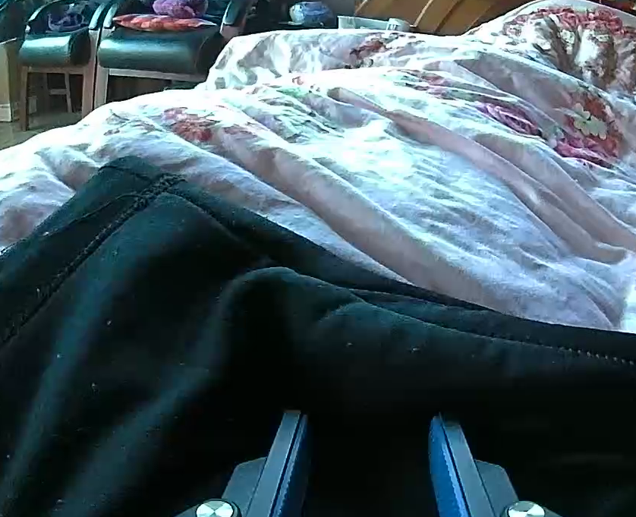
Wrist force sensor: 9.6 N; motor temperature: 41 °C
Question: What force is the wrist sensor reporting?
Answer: The wrist force sensor reads 9.6 N.

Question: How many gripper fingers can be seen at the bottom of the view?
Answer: Two gripper fingers

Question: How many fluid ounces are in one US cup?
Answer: 8 fluid ounces

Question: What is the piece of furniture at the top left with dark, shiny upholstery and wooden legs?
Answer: A chair

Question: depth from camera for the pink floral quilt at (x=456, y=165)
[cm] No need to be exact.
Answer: 28 cm.

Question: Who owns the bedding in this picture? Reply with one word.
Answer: Unknown

